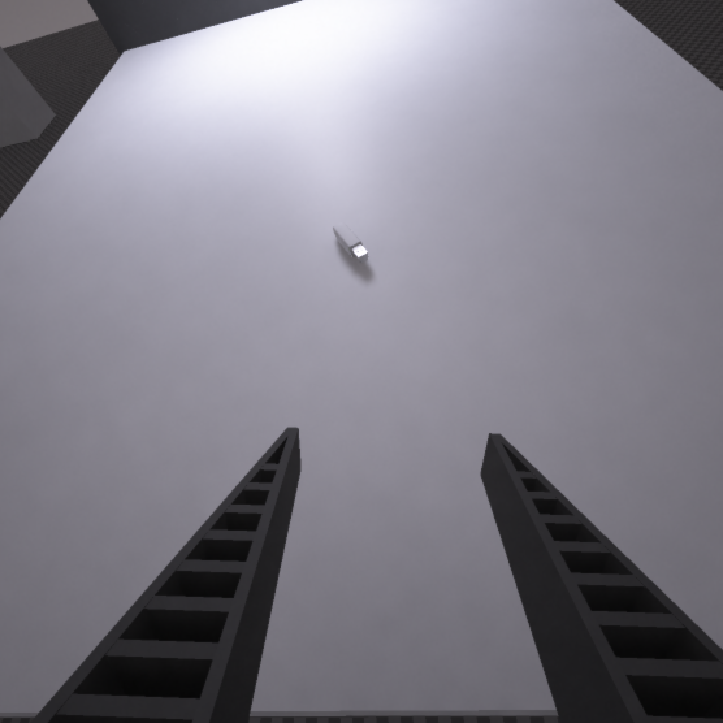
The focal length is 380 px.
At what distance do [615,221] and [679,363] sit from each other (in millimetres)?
117

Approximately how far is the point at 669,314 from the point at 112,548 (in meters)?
0.348

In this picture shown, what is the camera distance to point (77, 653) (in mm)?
190

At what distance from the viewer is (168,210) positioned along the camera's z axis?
39.6 cm

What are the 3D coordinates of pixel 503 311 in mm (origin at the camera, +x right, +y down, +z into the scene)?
(92, -32, 249)

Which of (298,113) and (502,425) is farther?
(298,113)

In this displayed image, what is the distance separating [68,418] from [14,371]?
87mm

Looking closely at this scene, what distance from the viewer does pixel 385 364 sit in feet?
0.804

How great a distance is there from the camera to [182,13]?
690mm

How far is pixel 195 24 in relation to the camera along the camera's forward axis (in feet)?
2.306

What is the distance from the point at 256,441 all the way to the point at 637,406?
21.3 centimetres

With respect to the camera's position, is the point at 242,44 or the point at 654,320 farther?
the point at 242,44

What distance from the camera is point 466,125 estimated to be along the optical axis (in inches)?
14.63

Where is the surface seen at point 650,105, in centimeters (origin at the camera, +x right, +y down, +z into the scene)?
(25.0, -22.1, 33.2)

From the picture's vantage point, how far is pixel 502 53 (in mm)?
434

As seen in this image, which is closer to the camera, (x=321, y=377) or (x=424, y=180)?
(x=321, y=377)

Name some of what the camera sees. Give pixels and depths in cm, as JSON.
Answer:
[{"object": "plug", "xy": [350, 242], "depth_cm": 29.7}]

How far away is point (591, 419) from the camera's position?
203 millimetres
